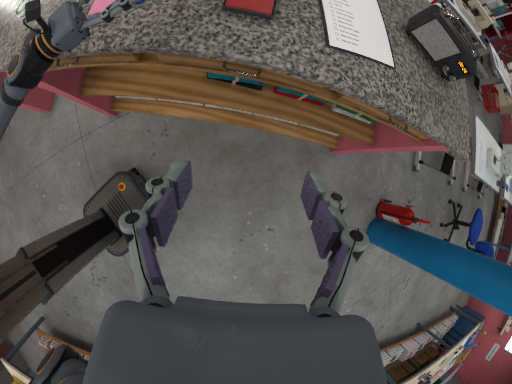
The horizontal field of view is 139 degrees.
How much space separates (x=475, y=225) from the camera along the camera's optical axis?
4.967 ft

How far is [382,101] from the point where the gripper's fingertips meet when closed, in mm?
476

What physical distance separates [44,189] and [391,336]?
441.8 centimetres

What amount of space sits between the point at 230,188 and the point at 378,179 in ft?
4.229

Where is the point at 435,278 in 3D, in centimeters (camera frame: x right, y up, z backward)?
(267.1, -128.7, -215.4)

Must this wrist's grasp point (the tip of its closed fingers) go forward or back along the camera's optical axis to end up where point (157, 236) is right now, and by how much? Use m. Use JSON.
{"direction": "back", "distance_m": 0.041}

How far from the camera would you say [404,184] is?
1745mm

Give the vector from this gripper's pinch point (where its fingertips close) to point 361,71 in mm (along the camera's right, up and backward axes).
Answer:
(256, 282, -261)

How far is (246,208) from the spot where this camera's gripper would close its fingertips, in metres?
1.337

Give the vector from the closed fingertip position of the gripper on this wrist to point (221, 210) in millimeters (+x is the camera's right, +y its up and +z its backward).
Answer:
(-232, -130, -1299)

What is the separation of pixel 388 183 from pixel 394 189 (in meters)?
0.112

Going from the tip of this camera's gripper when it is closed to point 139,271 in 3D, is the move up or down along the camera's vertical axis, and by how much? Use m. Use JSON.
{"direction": "down", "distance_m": 0.034}

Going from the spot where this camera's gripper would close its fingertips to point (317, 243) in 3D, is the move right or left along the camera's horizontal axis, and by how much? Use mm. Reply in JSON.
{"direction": "right", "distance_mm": 41}

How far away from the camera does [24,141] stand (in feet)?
3.323

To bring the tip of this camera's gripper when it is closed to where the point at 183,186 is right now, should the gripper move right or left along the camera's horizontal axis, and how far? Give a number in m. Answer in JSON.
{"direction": "left", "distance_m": 0.040}

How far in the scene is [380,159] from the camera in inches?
64.77

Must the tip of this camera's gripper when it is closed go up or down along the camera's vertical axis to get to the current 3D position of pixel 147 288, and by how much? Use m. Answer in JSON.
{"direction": "down", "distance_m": 0.039}

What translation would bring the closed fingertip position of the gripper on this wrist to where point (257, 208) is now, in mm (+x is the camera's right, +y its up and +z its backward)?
(16, -119, -1346)

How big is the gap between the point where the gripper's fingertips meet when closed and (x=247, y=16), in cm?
41.7

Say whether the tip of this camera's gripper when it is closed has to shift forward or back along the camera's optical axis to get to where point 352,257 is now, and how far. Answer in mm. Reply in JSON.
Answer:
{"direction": "back", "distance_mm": 52}
